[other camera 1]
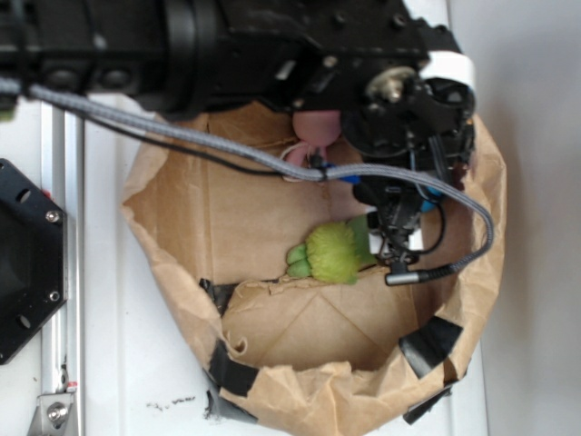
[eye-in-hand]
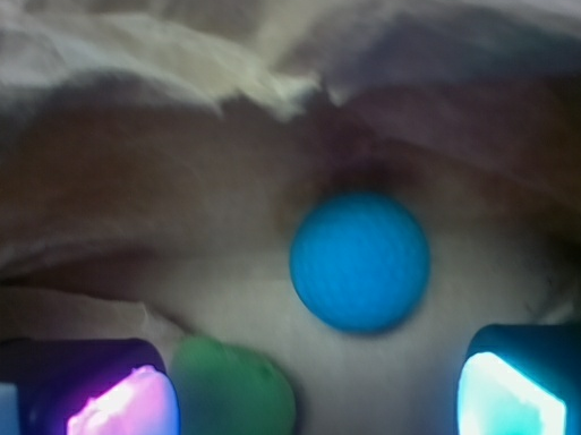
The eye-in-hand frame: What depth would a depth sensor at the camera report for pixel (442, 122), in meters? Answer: 0.082m.
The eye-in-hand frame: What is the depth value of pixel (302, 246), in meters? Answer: 0.103m.
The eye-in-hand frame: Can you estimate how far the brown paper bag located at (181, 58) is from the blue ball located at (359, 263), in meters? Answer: 0.065m.
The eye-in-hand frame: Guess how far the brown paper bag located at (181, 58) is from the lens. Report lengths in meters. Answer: 0.052m.
